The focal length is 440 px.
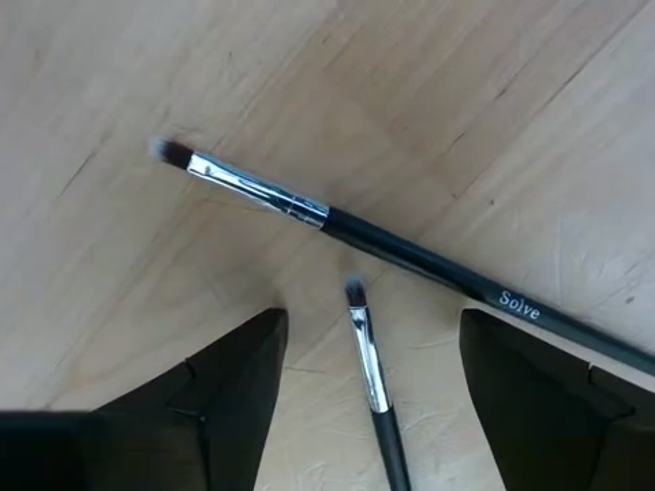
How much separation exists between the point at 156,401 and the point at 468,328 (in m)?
0.067

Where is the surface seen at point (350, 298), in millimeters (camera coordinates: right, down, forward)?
(5, 12, 101)

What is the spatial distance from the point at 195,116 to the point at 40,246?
0.045 m

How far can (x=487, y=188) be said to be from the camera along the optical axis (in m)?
0.093

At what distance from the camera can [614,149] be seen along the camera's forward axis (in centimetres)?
9.2

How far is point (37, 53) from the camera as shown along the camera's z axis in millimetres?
82

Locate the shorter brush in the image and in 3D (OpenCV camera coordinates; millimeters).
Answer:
[369,368], at (10, 30, 106)

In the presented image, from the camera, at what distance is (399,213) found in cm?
9.5

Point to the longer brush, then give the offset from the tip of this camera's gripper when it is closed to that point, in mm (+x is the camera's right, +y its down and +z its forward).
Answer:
(420, 253), offset (10, -19, -13)

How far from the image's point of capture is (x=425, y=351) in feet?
0.347

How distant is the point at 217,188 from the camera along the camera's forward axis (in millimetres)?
91

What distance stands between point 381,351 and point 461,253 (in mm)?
30

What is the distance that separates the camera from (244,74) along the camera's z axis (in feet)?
0.277

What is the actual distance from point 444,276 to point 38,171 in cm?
8.8

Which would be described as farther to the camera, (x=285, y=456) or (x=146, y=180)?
(x=285, y=456)

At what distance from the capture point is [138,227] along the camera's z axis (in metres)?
0.094

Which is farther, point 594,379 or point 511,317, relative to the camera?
point 511,317

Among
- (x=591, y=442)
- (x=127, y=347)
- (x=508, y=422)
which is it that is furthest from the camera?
(x=127, y=347)

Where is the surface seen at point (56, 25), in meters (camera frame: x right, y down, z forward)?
(-0.050, -0.040, 0.081)
